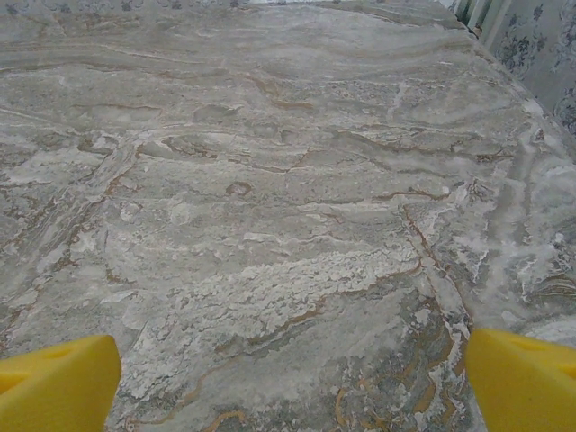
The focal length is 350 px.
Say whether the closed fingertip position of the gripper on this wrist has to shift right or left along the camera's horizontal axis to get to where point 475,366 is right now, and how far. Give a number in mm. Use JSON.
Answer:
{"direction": "right", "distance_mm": 47}

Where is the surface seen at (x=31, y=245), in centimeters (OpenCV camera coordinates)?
(-13.5, 1.5, 18.3)

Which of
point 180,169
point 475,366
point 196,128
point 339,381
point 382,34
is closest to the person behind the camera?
point 475,366

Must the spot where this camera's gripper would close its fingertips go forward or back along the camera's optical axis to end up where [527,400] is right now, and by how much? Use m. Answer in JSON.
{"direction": "back", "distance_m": 0.022}

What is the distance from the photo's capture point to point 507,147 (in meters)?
0.24

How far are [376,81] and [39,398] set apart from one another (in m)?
0.29

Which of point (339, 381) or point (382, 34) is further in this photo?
point (382, 34)

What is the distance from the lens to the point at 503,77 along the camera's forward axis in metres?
0.29

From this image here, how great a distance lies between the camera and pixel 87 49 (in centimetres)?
31.1

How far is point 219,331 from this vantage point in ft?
0.51

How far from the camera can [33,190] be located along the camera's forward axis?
206 millimetres

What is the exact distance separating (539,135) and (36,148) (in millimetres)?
344

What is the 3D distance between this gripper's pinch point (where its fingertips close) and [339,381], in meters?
0.06

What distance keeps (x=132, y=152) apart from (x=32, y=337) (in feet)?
0.40

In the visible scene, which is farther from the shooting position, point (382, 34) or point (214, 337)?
point (382, 34)

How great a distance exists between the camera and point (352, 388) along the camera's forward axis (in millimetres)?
142

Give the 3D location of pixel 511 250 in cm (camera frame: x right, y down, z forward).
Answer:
(11.8, 1.8, 18.5)

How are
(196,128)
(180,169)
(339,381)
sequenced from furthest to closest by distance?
(196,128), (180,169), (339,381)

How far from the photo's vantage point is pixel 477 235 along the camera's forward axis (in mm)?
191

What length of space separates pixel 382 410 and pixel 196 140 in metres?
0.19

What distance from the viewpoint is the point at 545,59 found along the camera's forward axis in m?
0.34

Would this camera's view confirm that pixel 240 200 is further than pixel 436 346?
Yes

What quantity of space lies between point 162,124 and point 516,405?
244mm

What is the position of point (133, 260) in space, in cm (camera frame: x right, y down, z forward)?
(-7.9, 2.2, 17.8)

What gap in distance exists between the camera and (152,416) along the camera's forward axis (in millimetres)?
135

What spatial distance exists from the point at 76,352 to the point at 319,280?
112 millimetres

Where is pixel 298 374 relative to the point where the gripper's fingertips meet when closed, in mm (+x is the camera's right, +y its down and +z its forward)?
(3, 30, 52)
